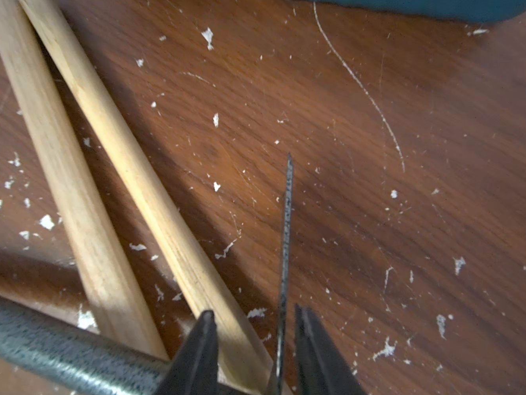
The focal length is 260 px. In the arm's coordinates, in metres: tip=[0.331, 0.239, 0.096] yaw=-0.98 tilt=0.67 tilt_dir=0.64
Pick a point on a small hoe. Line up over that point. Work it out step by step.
Small hoe: at (20, 330)
Spot straight below the gripper: (254, 288)
Error right in the picture ≈ -0.110 m
Error up in the picture ≈ -0.012 m
Picture right, in the arm's axes = (cos(yaw), sin(yaw)) = (cos(-0.98), sin(-0.98)) = (0.557, -0.830)
Picture up, in the arm's axes = (-sin(yaw), cos(yaw)) = (0.830, 0.557)
Move = error right * picture right + error up * picture up = -0.110 * (0.557, -0.830) + (-0.012) * (0.830, 0.557) = (-0.071, 0.085) m
New position = tip + move = (0.331, 0.239) + (-0.071, 0.085) = (0.260, 0.324) m
Length of the move = sqrt((-0.071)^2 + 0.085^2) = 0.111 m
Lined up to begin with (within 0.02 m)? 0.111 >= 0.02, so no
